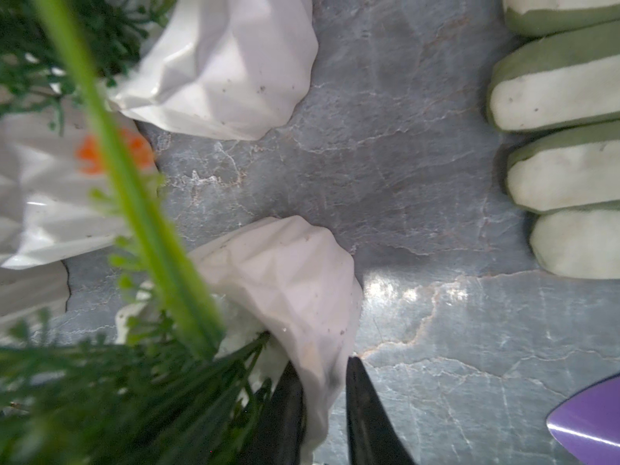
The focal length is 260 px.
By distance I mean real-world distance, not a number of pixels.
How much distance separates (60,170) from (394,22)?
6.81 inches

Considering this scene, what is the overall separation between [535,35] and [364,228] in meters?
0.108

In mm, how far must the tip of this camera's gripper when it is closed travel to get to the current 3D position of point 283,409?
28

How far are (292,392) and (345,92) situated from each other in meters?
0.128

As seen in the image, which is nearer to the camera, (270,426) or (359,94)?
(270,426)

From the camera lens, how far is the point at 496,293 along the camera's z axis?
0.438 ft

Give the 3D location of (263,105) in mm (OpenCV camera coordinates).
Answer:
(-20, -51, 113)

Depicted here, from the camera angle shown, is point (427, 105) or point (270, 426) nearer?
point (270, 426)

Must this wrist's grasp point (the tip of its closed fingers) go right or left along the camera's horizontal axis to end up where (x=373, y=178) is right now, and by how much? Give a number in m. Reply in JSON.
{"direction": "right", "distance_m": 0.030}

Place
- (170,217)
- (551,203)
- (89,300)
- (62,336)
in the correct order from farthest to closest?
(62,336)
(89,300)
(170,217)
(551,203)

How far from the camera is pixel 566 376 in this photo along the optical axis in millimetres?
132

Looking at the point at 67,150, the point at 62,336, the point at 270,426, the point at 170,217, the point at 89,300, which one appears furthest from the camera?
the point at 62,336

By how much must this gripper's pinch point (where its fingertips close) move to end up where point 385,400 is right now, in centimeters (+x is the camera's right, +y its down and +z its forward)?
(4.3, 5.1, 7.0)

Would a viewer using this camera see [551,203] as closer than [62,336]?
Yes

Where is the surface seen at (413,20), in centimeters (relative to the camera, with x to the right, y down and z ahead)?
(4.9, -9.4, 11.9)

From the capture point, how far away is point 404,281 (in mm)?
147

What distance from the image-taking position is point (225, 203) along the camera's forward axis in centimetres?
17.0

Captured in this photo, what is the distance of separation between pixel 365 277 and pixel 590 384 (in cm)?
12.5

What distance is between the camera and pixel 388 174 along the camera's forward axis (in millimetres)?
137

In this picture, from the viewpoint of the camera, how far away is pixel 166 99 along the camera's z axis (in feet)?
0.276

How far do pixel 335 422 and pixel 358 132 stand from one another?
17.8 cm

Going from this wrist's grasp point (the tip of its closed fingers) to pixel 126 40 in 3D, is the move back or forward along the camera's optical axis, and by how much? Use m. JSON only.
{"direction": "back", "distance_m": 0.023}

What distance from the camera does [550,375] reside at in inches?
5.29

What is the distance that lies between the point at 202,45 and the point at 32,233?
12.3 cm

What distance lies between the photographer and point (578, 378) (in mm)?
130

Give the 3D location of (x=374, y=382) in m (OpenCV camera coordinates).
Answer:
(0.042, 0.089, 0.166)

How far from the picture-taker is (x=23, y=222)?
124mm
